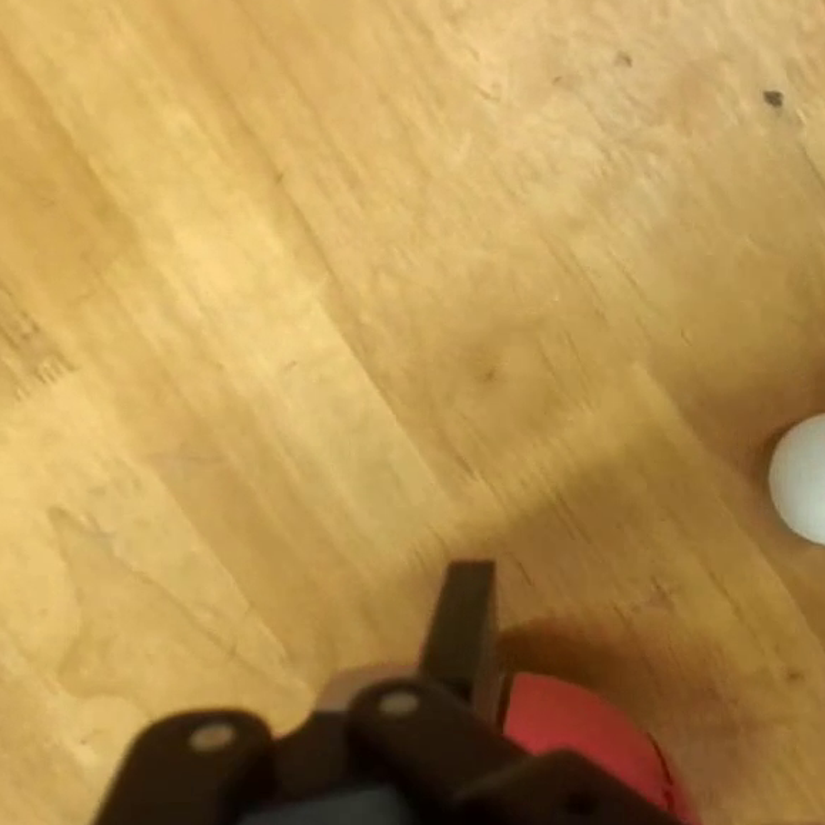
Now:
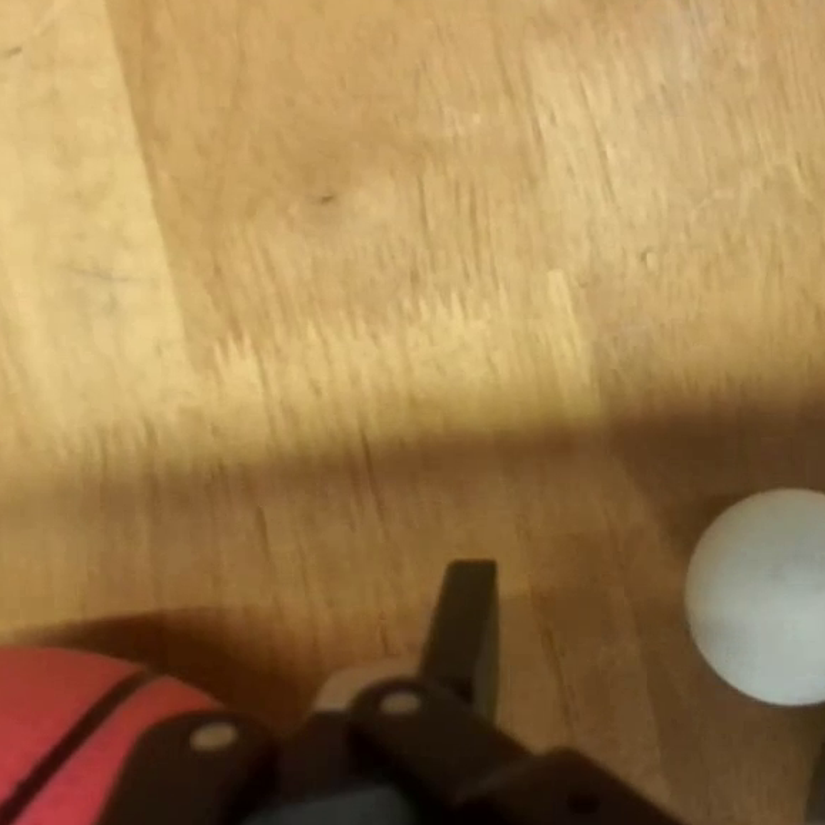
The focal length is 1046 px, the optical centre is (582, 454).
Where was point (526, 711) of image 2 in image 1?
[715, 621]
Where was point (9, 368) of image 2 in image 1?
[354, 536]
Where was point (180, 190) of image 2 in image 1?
[407, 402]
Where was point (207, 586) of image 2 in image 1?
[506, 616]
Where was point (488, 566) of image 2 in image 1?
on the gripper
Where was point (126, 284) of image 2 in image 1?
[398, 466]
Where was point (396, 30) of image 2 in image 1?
[490, 264]
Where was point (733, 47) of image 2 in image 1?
[687, 190]
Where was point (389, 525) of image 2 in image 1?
[595, 543]
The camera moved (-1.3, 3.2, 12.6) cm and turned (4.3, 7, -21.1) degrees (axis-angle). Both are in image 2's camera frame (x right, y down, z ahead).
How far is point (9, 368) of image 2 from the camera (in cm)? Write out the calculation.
Match in image 1: (354, 536)
Lens distortion: small
Corrected for the turn = (354, 536) rotated by (-4.3, -7, 21.1) degrees = (187, 503)
Parallax in x = 187 - 9 = 178 px
Pixels from centre = 187 - 582 = -395 px
Depth = (focal length * move right - pixels from centre * move ahead) / parallax = (1046 * (-1.3) - (-395) * 12.6) / 178 = (-1359.8 - (-4977)) / 178 = 3617.2 / 178 = 20.3 cm
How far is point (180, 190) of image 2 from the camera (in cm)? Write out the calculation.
Match in image 1: (407, 402)
Lens distortion: small
Corrected for the turn = (407, 402) rotated by (-4.3, -7, 21.1) degrees = (293, 394)
Parallax in y = 394 - 190 = 204 px
Pixels from centre = 394 - 454 = -60 px
Depth = (focal length * move down - pixels from centre * move ahead) / parallax = (1046 * 3.2 - (-60) * 12.6) / 204 = (3347.2 - (-756)) / 204 = 4103.2 / 204 = 20.1 cm
